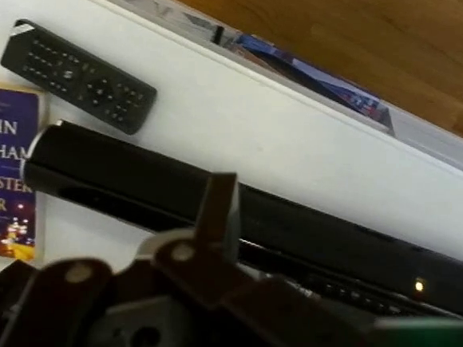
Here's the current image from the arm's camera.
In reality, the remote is 6 cm wide.
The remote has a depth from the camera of 61 cm.
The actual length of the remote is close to 16 cm.
